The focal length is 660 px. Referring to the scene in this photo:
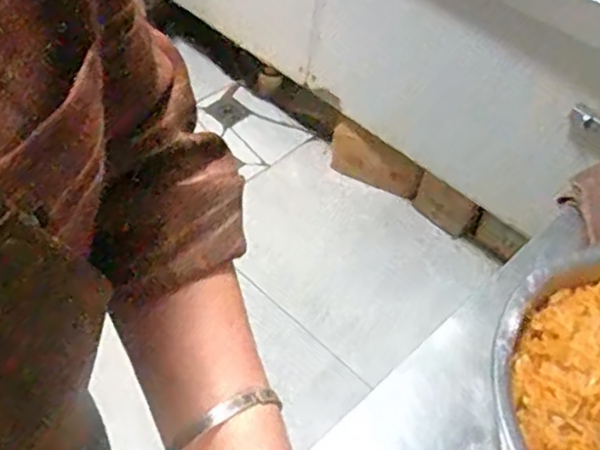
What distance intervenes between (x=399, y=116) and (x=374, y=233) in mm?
374

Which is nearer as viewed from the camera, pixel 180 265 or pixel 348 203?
pixel 180 265

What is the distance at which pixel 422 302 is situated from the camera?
179.9 cm

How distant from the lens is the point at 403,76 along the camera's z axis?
157.0 cm

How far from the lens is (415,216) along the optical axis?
1836 millimetres

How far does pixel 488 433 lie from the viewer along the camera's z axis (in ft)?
1.888

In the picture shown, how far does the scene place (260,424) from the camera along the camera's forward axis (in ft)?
0.994

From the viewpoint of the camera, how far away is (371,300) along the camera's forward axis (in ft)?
6.036

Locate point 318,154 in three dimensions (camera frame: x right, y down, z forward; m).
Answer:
(0.054, -0.210, 1.930)

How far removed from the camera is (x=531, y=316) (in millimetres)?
551

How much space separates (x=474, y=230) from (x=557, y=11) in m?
0.718

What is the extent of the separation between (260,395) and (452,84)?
1.289 metres

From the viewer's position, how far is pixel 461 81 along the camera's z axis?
1.460 metres

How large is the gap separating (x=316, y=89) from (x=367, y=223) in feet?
1.342

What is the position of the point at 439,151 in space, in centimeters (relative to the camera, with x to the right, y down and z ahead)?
(34.2, -18.2, 162.1)

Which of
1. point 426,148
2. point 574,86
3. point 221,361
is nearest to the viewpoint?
point 221,361

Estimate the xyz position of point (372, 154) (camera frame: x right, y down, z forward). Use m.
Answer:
(0.204, -0.203, 1.868)

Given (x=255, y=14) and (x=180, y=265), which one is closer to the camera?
(x=180, y=265)

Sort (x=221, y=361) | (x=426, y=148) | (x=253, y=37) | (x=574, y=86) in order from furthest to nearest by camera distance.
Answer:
(x=253, y=37)
(x=426, y=148)
(x=574, y=86)
(x=221, y=361)

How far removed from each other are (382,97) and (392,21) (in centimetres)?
21.0

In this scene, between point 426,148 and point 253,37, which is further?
point 253,37

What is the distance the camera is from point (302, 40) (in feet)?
5.590

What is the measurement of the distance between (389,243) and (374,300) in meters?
0.162
